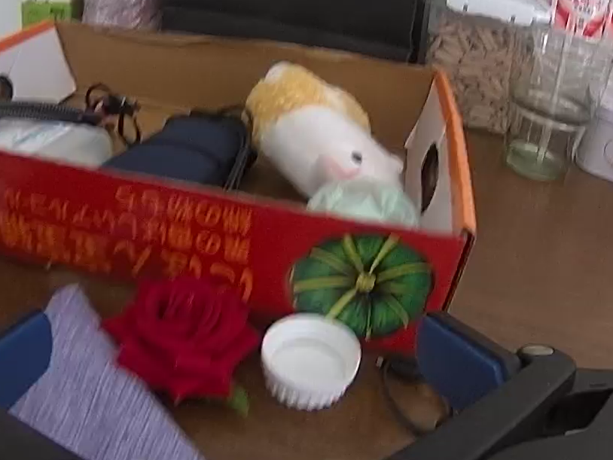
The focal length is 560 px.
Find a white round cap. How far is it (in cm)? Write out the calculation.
Position in the image: (307, 353)
Opposite edges: (261, 346), (354, 377)
Size in the image = sqrt((354 - 261)^2 + (377 - 346)^2) = 98 px
Physical size: about 4.0 cm
Distance = focal length * physical size / size in the image = 560 * 4.0 / 98 = 22.9 cm
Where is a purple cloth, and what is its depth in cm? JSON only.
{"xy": [85, 403], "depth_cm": 18.5}
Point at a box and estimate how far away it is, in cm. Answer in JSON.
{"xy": [257, 241], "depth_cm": 22.8}
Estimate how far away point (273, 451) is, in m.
0.197
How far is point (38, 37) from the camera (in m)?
0.439
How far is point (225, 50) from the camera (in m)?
0.432
